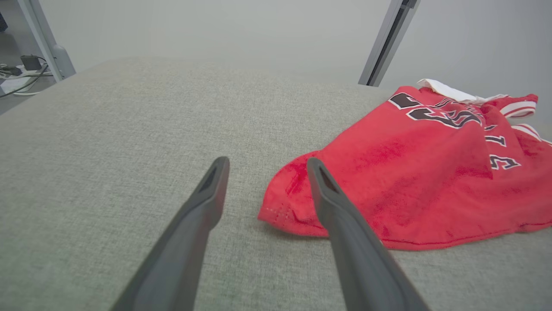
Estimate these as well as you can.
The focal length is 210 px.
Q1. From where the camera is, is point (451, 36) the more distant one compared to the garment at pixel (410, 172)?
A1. yes

